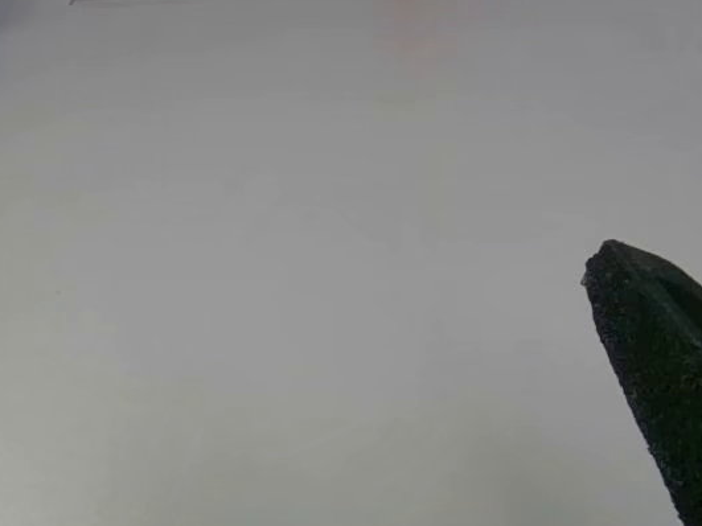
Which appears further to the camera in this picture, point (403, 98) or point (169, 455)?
point (403, 98)

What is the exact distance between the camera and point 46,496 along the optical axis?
0.237 metres

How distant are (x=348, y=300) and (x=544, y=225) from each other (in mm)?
89

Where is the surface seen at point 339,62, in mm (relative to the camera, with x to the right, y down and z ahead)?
(-8, -103, 452)

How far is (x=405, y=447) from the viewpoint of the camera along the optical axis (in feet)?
0.859

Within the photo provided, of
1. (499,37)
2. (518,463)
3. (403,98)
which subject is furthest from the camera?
(499,37)

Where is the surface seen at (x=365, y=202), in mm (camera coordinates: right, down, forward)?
(4, -24, 357)

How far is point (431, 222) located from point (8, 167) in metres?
0.187

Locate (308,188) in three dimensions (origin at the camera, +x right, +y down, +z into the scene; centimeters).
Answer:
(-1.9, -3.1, 36.4)

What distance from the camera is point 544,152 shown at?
0.392 meters

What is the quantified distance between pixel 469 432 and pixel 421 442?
0.016m

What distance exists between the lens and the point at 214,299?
0.307m

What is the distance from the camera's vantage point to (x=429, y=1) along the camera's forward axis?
0.514m

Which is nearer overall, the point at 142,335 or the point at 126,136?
the point at 142,335

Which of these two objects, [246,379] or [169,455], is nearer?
[169,455]

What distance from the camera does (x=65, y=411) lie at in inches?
10.32

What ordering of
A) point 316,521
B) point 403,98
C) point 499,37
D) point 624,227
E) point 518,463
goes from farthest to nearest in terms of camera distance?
point 499,37 → point 403,98 → point 624,227 → point 518,463 → point 316,521

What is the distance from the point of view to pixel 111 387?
10.65 inches

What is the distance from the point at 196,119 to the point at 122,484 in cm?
21.0

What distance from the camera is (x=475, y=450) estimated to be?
0.263 m

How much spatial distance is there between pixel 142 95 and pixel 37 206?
0.326 feet

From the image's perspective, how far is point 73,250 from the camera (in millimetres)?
324

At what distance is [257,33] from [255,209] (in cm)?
16.6
